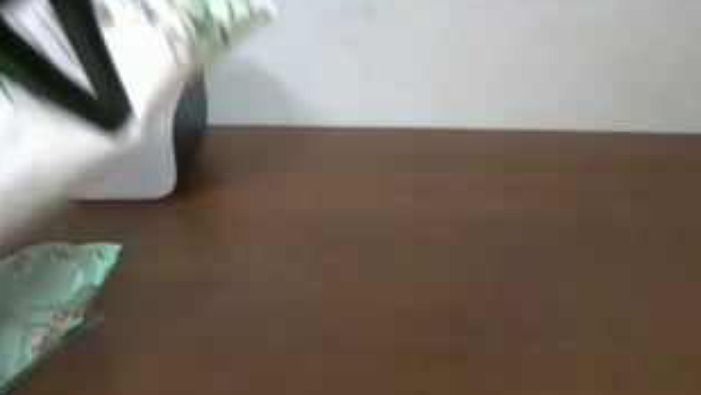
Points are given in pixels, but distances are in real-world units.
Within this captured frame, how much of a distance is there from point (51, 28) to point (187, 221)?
24.4 cm

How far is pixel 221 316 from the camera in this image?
1.375 feet

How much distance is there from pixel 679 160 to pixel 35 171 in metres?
0.465

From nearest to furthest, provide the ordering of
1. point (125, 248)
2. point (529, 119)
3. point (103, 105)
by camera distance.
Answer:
point (103, 105) < point (125, 248) < point (529, 119)

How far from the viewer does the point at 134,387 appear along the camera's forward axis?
0.374 metres

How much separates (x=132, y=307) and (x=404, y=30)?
30.8 cm

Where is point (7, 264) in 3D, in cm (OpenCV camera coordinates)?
(-17.4, 3.5, 40.8)

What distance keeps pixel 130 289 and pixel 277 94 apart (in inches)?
9.90

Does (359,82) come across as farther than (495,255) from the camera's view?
Yes

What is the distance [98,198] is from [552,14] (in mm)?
368

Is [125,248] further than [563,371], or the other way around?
[125,248]

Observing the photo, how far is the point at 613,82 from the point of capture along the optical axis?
0.593 meters

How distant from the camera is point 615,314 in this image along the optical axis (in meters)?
0.391

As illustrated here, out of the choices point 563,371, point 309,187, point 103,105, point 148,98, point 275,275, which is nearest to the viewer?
point 103,105

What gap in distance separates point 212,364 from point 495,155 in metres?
0.293

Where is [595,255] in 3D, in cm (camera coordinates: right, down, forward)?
(15.3, 3.6, 44.3)

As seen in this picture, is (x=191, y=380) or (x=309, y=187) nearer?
(x=191, y=380)

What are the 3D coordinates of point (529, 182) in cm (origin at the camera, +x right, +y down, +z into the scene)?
(13.4, -1.1, 53.5)

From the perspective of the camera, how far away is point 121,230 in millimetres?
512

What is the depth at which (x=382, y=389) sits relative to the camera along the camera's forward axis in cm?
35.6

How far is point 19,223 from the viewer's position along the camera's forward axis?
0.849 feet

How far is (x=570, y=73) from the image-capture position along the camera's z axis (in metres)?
0.596

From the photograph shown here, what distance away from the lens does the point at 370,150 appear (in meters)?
0.600
